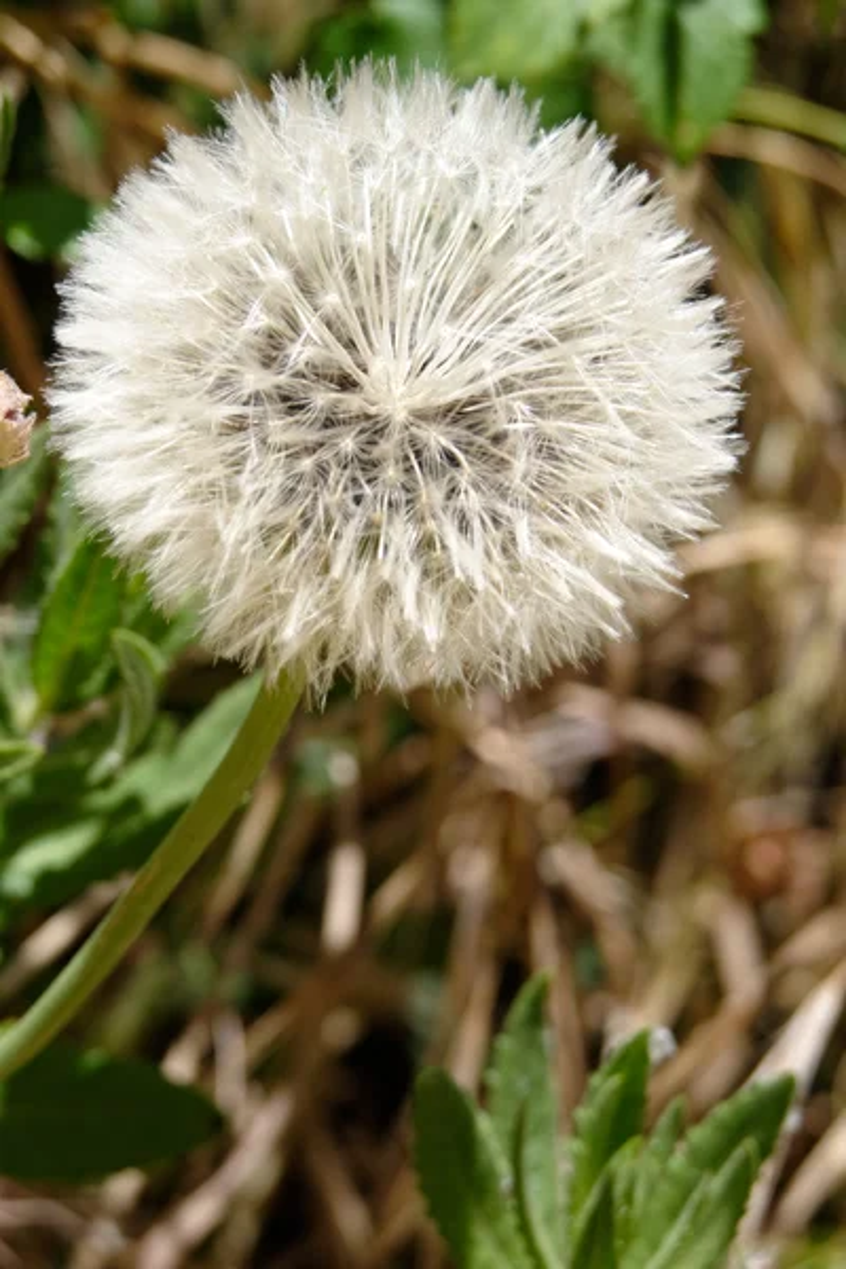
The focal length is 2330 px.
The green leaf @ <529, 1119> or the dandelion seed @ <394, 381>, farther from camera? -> It would be the green leaf.
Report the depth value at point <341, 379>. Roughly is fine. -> I'd estimate 16 cm.
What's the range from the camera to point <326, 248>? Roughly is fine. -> Approximately 15 cm.
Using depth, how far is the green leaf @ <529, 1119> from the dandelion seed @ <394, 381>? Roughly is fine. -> Around 6 cm, point to point.
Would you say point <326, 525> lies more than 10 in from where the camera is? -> No
